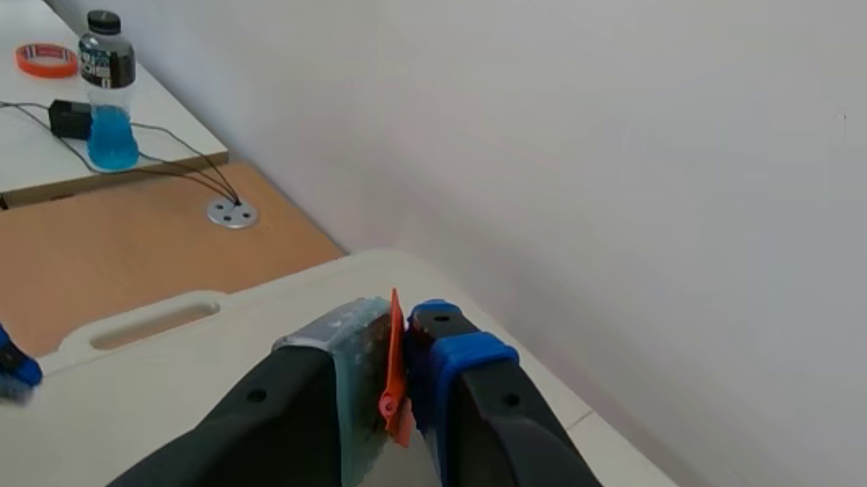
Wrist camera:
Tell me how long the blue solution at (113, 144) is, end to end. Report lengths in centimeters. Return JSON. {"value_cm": 9.0}
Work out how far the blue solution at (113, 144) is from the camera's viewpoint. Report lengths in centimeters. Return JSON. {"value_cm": 93.7}
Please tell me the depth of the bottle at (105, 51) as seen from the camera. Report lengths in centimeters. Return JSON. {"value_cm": 83.2}
